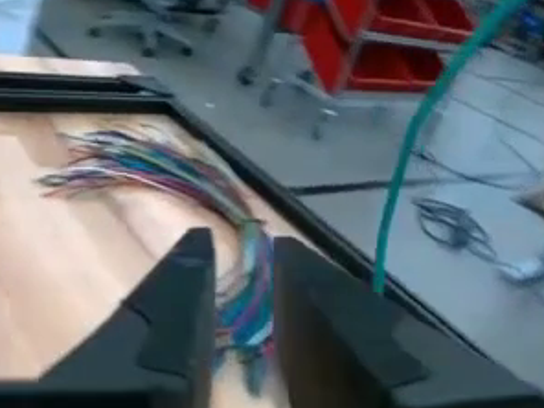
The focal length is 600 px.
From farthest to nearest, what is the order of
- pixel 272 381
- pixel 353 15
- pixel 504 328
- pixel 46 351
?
pixel 353 15
pixel 504 328
pixel 272 381
pixel 46 351

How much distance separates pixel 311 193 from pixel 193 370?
2540 mm

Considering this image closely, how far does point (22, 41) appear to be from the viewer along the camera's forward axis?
191.9 cm

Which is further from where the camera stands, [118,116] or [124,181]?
[118,116]

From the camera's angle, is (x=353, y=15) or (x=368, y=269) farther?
(x=353, y=15)

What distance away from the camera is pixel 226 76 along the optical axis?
369.9 centimetres

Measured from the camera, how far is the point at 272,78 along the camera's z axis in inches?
143.63

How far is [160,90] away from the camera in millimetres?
791

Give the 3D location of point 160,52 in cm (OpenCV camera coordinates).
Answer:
(-71.1, -96.6, 366.9)

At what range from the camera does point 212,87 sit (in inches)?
134.94

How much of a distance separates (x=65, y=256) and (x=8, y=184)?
4.34 inches

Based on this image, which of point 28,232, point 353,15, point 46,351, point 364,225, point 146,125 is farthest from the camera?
point 353,15

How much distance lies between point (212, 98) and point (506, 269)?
165.7cm

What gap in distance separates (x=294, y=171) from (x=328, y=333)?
2.691 meters

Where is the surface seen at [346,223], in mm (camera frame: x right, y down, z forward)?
(286, 72, 2467)

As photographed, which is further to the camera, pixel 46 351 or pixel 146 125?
pixel 146 125

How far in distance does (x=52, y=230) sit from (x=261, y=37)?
3.280m

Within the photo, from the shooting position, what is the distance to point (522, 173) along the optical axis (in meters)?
3.878

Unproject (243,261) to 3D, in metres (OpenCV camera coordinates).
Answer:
(-0.027, 0.049, 0.521)

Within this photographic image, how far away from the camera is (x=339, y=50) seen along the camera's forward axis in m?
3.171

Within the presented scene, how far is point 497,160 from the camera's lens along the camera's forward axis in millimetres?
3950

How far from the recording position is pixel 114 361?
0.200ft

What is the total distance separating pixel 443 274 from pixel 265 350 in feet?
6.739
